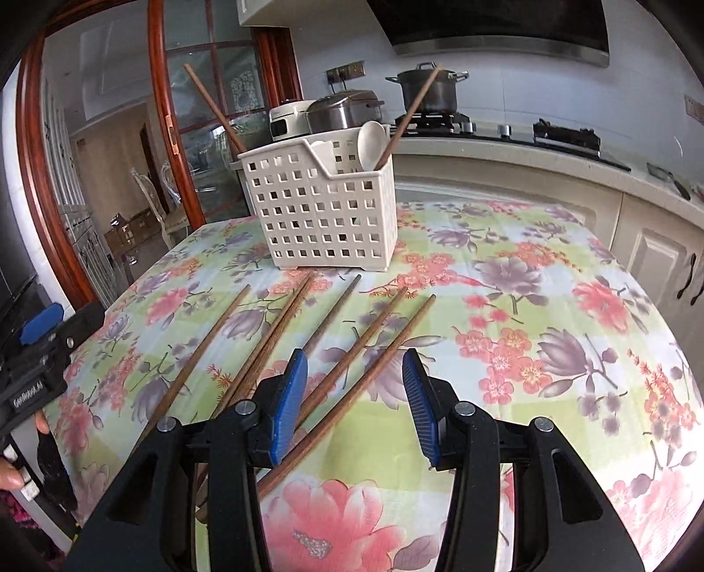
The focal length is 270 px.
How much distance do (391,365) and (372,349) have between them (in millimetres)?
22

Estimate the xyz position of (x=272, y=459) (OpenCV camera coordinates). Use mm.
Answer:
(-23, 47, 63)

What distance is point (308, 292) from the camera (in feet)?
0.92

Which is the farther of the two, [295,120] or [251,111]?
[251,111]

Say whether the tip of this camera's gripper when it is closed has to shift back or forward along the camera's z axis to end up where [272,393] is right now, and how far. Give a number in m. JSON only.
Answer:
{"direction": "back", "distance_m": 0.042}

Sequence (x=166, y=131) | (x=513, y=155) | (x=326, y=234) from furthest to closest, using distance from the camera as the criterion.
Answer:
(x=166, y=131) → (x=513, y=155) → (x=326, y=234)

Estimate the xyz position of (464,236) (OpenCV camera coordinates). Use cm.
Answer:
(14.7, -7.3, 33.5)

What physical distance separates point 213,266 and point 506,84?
119.6cm

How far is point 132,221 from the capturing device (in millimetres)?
4004

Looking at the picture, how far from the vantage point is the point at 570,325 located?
0.18m

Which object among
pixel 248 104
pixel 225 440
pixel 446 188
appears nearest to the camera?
pixel 225 440

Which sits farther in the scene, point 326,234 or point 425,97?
point 425,97

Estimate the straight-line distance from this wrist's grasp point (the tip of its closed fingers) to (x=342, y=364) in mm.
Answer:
68

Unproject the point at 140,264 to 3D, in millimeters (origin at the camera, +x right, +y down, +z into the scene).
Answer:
(-2776, -345, 2713)

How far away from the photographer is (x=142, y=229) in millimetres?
4184

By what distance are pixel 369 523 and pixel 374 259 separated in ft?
0.78

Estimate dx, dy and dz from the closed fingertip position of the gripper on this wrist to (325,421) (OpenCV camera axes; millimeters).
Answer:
(-19, 46, 29)

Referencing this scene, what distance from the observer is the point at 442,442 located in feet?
0.22

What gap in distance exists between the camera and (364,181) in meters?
0.23

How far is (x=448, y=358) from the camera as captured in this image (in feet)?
0.61

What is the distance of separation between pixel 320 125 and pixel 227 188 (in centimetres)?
71.6

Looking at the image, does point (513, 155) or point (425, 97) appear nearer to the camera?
point (513, 155)

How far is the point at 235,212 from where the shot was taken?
1.47 m

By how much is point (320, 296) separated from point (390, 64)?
129.5cm

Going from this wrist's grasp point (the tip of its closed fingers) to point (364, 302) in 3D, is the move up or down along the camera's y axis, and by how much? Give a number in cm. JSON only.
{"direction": "up", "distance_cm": 2.5}

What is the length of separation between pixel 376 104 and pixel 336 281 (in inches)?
42.62

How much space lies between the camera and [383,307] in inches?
9.63
